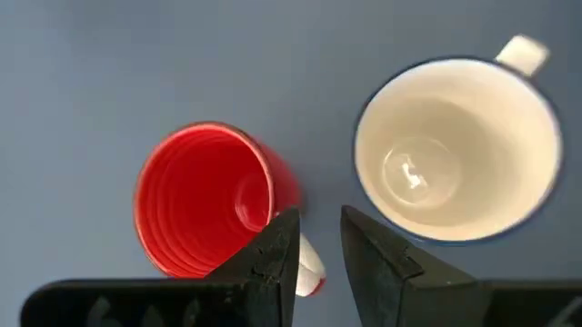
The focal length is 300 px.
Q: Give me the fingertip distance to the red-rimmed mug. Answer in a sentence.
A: That's about 12.8 cm.
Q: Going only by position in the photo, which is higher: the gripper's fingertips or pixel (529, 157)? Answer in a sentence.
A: Pixel (529, 157) is higher in the photo.
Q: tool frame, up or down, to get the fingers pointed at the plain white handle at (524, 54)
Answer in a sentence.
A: It's up.
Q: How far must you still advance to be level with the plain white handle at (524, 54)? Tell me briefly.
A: About 5.3 cm, forward only.
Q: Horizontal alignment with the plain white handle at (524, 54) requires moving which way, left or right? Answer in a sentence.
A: It's right for the plain white handle at (524, 54).
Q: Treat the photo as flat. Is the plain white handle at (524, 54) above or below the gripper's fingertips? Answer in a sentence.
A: In the photo, the plain white handle at (524, 54) is above the gripper's fingertips.
